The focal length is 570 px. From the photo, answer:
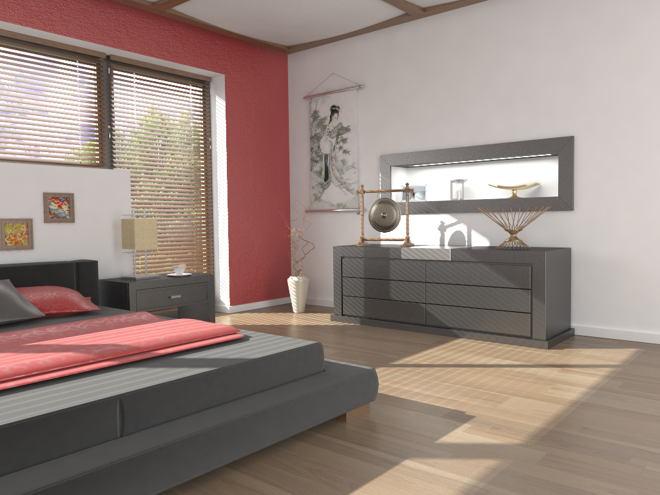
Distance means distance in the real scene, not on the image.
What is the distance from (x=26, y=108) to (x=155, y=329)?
7.73 feet

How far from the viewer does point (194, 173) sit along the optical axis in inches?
197

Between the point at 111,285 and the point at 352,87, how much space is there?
2658mm

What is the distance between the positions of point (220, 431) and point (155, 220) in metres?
2.55

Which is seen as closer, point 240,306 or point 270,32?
point 270,32

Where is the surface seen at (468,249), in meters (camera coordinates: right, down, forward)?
(0.94, 0.01, 3.90)

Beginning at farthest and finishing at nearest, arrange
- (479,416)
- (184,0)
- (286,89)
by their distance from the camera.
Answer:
(286,89) → (184,0) → (479,416)

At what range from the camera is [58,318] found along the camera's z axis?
3.05 metres

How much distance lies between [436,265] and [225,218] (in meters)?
2.03

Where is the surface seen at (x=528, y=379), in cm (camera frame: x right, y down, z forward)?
(100, 66, 288)

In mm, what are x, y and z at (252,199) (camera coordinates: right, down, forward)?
(-712, -444, 5286)

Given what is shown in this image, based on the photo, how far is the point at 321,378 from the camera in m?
2.26

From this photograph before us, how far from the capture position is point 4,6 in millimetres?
3624

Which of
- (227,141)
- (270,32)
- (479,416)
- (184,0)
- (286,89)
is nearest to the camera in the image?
(479,416)

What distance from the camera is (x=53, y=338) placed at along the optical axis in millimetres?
2394

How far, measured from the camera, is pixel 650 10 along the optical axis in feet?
11.8

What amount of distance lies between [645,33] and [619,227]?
4.05 feet

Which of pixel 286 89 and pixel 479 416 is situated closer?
pixel 479 416

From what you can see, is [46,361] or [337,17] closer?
[46,361]

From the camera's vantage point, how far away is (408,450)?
202 cm

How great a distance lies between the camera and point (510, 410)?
95.4 inches

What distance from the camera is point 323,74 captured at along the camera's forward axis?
17.4 feet

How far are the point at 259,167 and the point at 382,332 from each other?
6.90ft
